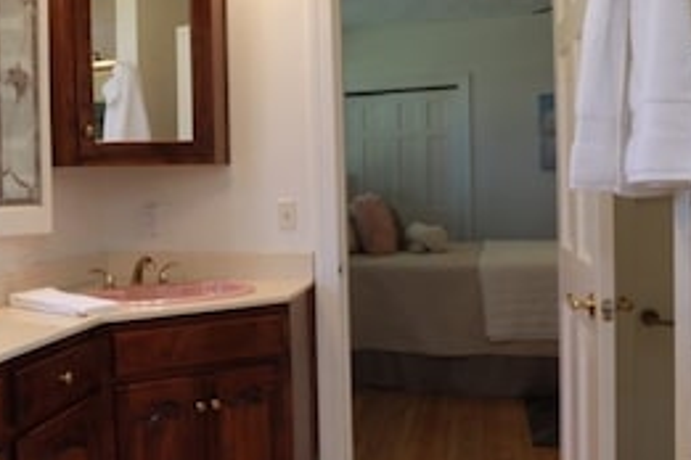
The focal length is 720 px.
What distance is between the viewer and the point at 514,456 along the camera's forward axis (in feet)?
11.2

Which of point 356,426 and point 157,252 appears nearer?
point 157,252

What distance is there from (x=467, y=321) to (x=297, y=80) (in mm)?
2095

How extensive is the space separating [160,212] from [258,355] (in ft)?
2.60

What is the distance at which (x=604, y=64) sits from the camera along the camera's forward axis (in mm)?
1583

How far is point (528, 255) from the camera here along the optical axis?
478 cm

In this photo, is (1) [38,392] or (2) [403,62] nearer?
(1) [38,392]

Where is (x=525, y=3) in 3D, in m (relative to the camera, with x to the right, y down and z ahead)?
(1.27, -1.72, 5.87)

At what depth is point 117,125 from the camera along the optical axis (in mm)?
2370

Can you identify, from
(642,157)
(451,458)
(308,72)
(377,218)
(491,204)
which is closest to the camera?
(642,157)

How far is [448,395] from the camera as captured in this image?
433 centimetres

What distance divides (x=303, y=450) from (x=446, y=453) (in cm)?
106

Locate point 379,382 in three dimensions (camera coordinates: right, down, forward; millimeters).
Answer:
(148, 882, 4424)

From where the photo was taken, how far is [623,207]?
2536mm

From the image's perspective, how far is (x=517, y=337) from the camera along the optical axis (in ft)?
13.9

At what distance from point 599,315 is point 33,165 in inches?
64.3

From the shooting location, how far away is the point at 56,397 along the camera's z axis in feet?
5.65

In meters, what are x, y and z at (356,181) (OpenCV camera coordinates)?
(0.03, -0.43, 6.50)

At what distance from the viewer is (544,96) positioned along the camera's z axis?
6238 mm

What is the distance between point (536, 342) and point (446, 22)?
10.2 ft

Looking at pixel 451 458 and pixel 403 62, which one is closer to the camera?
pixel 451 458

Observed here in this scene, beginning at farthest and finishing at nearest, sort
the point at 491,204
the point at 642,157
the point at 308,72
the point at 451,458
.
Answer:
the point at 491,204
the point at 451,458
the point at 308,72
the point at 642,157

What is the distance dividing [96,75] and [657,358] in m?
2.01
